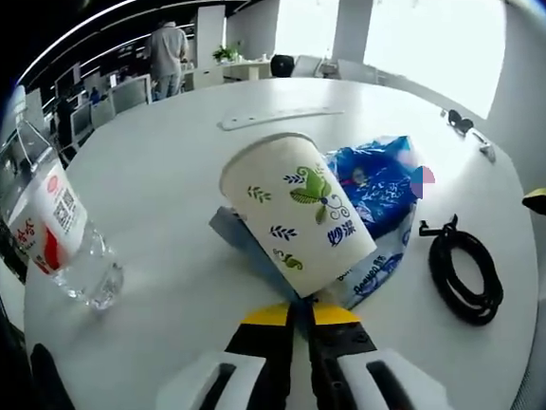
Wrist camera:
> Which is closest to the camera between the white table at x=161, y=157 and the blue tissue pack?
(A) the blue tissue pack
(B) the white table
(A) the blue tissue pack
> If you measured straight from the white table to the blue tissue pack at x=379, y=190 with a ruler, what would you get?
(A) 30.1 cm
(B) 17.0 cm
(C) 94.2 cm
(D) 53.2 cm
(A) 30.1 cm
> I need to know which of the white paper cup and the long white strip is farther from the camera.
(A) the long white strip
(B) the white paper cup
(A) the long white strip
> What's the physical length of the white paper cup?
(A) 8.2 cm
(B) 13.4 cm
(A) 8.2 cm
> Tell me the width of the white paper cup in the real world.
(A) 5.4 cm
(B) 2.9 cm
(A) 5.4 cm
